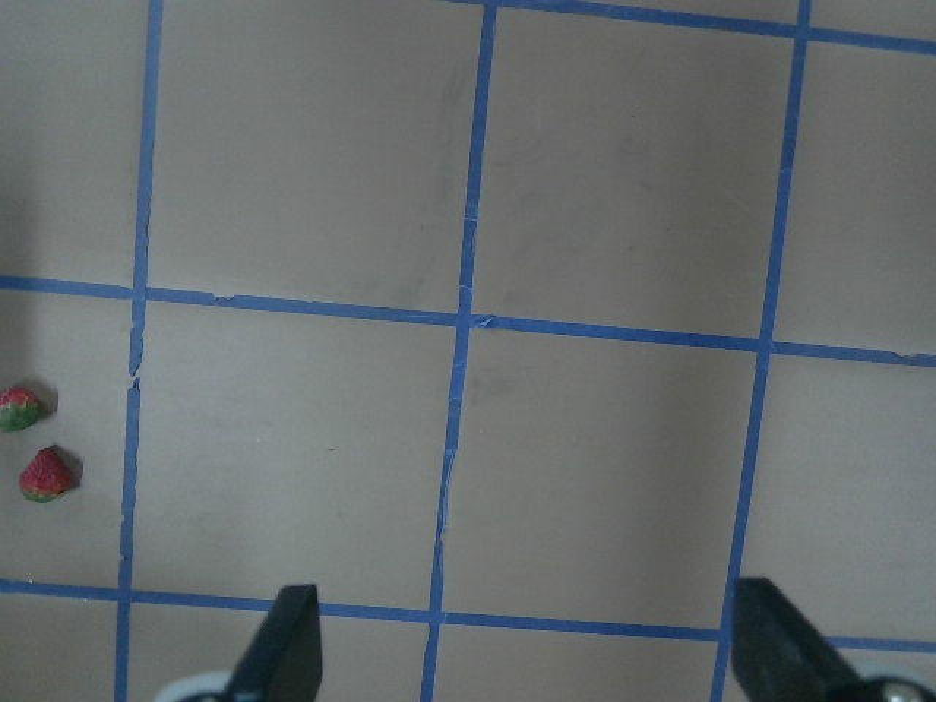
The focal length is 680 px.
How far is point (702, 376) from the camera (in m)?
0.53
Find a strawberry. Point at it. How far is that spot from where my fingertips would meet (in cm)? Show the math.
Where the fingertips would meet: at (521, 597), depth ≈ 16.0 cm
Strawberry: at (44, 481), depth ≈ 50.0 cm
Forward = object depth - fingertip depth = 50.0 - 16.0 = 34.0 cm
Right of the fingertips ≈ -32.7 cm
Down from the fingertips ≈ 3.8 cm
Straight-line distance = sqrt(forward^2 + right^2 + down^2) = sqrt(34.0^2 + (-32.7)^2 + 3.8^2) = 47.3 cm
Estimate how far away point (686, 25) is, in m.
0.50
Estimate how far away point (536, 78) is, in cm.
50.4
